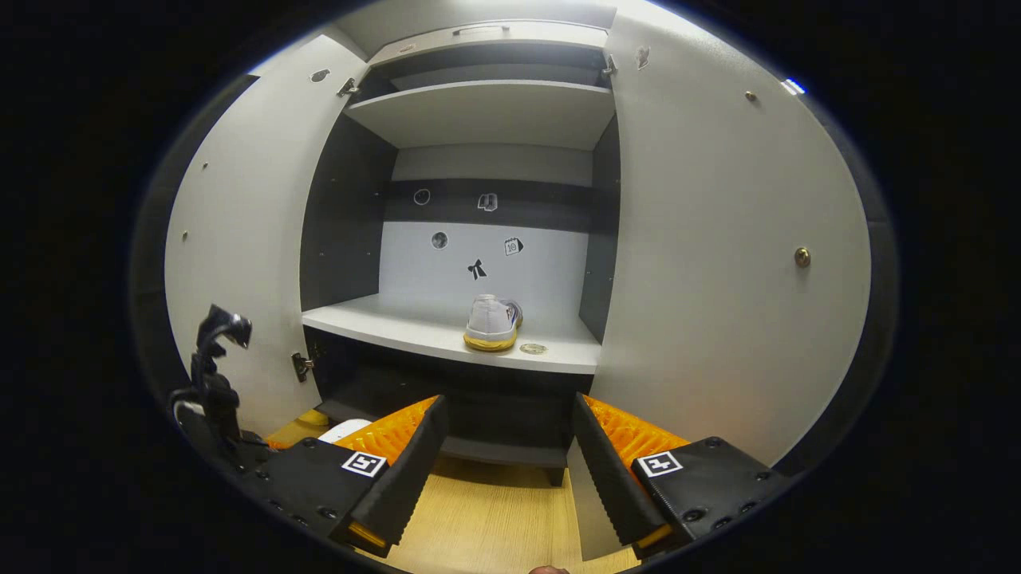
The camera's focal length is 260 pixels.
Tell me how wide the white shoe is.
0.060 m.
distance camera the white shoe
0.300 m.
